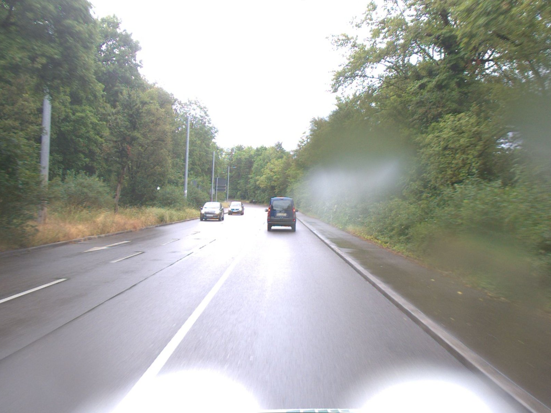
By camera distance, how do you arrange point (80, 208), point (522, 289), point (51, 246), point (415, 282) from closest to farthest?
point (522, 289) → point (415, 282) → point (51, 246) → point (80, 208)

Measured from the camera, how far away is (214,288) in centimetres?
1013

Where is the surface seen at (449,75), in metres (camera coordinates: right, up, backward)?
(5.96, 4.28, -18.80)

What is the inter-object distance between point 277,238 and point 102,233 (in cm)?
737

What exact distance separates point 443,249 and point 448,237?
0.72 m

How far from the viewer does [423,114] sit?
67.4ft

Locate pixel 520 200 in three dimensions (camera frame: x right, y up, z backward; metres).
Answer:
(4.90, 0.12, -10.90)

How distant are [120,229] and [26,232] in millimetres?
9308

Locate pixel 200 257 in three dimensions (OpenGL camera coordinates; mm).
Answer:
(-2077, -1355, -15571)

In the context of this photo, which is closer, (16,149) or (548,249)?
(548,249)

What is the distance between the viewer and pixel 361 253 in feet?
54.8

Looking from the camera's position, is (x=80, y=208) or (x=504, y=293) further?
(x=80, y=208)

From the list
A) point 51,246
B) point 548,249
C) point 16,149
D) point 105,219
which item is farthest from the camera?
point 105,219

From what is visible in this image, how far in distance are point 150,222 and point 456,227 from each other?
21662 millimetres

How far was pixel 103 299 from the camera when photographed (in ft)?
28.7

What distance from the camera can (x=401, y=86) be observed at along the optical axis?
24.7 meters

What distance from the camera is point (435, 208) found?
53.0ft

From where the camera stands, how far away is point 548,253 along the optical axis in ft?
27.6

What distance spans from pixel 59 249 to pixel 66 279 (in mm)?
7884

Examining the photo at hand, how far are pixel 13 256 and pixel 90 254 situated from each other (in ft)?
6.32

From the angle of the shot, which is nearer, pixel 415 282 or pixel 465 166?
pixel 415 282

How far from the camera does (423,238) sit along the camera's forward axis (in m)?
15.7

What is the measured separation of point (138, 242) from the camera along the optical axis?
70.1ft
